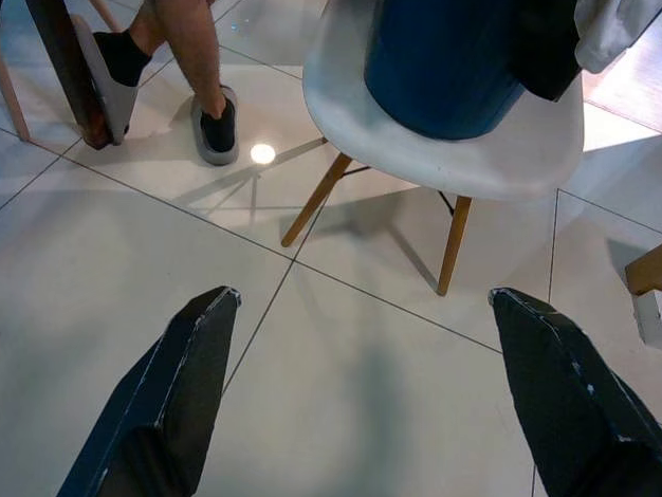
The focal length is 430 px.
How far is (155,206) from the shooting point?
90.0 cm

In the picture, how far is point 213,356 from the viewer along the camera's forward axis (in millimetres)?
94

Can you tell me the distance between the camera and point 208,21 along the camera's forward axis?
77.5 centimetres

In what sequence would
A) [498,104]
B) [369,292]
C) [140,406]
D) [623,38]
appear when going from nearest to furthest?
[140,406] → [623,38] → [498,104] → [369,292]

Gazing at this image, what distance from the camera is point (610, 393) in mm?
70

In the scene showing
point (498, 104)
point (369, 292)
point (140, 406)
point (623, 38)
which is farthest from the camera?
point (369, 292)

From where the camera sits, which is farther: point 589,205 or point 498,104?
point 589,205

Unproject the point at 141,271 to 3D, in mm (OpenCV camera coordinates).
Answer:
(-361, 43, 828)

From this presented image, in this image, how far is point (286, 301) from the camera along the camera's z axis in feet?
2.775

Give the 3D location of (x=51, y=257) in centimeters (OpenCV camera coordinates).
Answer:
(-52.7, 1.7, 81.9)

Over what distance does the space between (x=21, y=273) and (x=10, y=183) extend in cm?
20.3

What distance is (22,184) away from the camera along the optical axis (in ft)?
2.868

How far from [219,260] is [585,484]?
83.7cm

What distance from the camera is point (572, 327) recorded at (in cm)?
8.3

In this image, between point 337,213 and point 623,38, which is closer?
point 623,38

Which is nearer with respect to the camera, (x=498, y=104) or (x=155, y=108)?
(x=498, y=104)

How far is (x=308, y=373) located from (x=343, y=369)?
66 millimetres

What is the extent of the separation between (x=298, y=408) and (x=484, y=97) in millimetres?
575

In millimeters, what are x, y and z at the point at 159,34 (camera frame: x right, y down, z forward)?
(-327, -409, 819)

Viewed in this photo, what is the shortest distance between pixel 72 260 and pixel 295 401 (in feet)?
1.630

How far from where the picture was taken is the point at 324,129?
59.5cm

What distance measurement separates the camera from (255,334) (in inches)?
31.60

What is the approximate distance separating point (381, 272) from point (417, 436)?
1.069 feet
